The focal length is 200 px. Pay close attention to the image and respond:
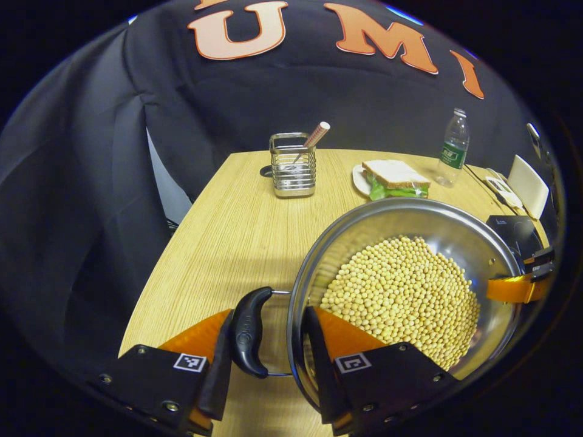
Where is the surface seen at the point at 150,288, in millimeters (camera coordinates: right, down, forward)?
(-175, 102, 182)

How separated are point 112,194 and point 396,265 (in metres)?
0.691

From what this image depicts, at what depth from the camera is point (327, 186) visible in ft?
1.246

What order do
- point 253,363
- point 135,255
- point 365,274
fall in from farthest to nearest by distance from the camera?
point 135,255 > point 365,274 > point 253,363

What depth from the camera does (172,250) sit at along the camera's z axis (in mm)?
237

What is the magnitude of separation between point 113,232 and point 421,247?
0.727 m

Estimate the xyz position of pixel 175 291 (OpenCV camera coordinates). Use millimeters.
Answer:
(-135, 99, 184)

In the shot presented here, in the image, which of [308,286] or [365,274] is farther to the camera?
[365,274]

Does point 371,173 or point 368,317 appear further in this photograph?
point 371,173

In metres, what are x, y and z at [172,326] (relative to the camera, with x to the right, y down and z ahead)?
(-0.122, 0.131, 0.146)

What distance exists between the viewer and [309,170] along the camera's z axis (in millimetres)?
330

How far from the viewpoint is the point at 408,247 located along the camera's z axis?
0.211m

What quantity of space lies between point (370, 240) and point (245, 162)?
1.335 feet

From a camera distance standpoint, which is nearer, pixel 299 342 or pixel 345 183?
pixel 299 342

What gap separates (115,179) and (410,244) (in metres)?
0.716

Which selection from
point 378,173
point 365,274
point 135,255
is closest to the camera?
point 365,274

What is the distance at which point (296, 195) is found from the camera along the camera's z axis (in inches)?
13.19

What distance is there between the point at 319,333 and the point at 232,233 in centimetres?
20.7

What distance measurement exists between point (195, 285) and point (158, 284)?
55 mm

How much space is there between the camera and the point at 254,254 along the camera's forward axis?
240mm

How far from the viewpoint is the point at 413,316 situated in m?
0.143

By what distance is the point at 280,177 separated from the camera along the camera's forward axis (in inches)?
12.97

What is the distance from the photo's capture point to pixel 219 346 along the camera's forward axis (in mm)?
80
